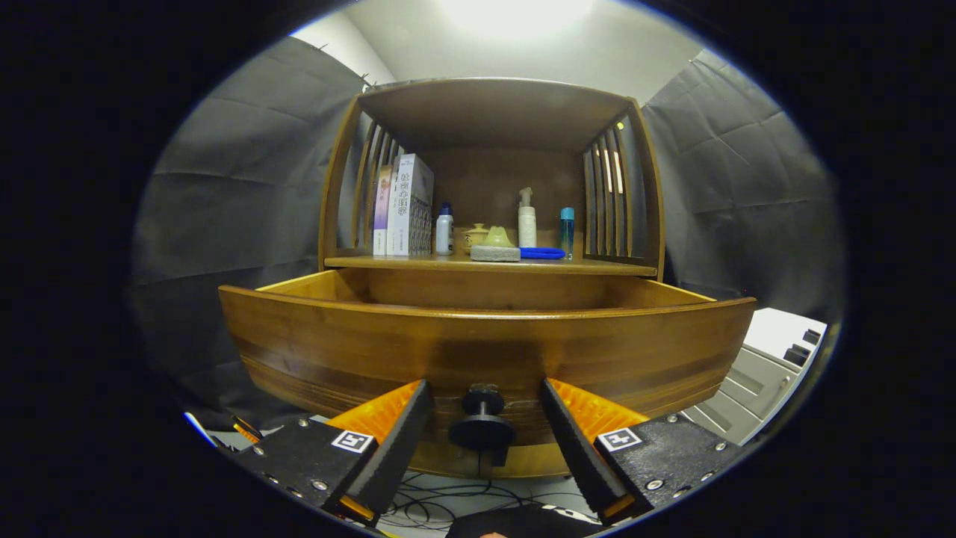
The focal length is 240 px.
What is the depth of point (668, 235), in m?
0.97
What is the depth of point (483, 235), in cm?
54.5
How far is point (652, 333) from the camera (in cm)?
14.1
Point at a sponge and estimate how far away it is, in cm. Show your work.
Pixel: (486, 252)
Edges: (470, 252), (520, 253)
Size in pixels = sqrt((520 - 470)**2 + (253 - 252)**2) = 50 px
Actual size ~ 7.0 cm
Distance from the camera = focal length * actual size / size in pixels = 240 * 7.0 / 50 = 33.6 cm
